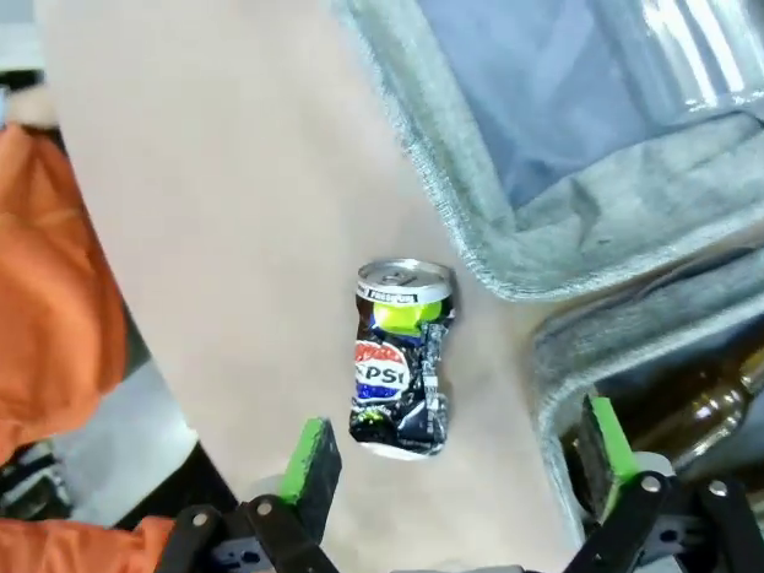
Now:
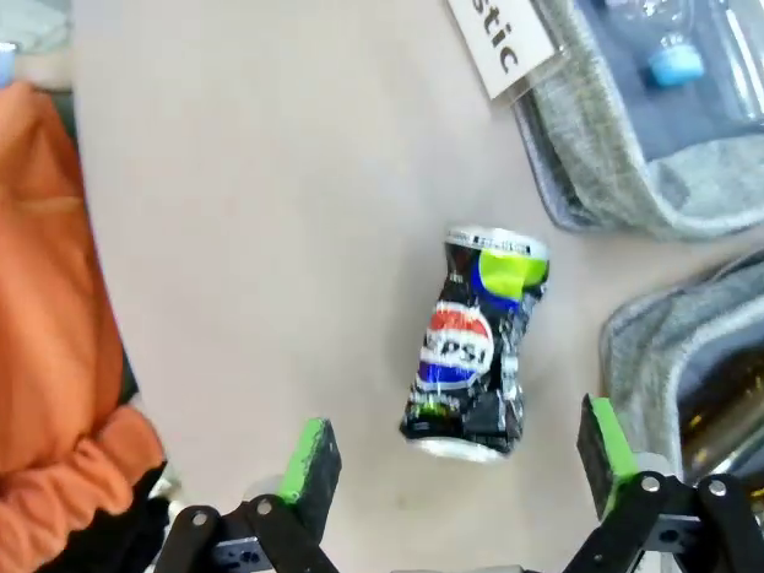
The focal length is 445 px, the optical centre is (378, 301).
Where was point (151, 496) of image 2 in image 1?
hidden
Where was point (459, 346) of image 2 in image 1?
[380, 371]
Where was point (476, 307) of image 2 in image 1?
[388, 342]
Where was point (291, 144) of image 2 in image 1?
[241, 200]
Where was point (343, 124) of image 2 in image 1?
[278, 179]
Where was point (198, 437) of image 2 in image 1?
[222, 431]
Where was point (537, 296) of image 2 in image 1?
[446, 324]
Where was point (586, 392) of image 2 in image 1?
[521, 394]
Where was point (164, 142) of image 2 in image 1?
[150, 206]
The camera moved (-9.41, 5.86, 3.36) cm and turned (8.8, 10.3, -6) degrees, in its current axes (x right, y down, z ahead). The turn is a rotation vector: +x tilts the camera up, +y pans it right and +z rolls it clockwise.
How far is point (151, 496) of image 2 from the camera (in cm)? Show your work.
Match in image 1: hidden, so can't triangulate
Estimated depth: about 104.1 cm
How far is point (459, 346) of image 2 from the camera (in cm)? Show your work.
Match in image 1: (380, 371)
Lens distortion: small
With the camera's turn undone = (380, 371) rotated by (-8.8, -10.3, 6) degrees = (286, 441)
Shift in x = 286 - 459 = -173 px
Pixels from centre = 286 - 378 = -92 px
Depth = (focal length * move right - pixels from centre * move ahead) / shift = (445 * (-9.41) - (-92) * 3.36) / (-173) = (-4187.45 - (-309.12)) / (-173) = -3878.33 / (-173) = 22.4 cm
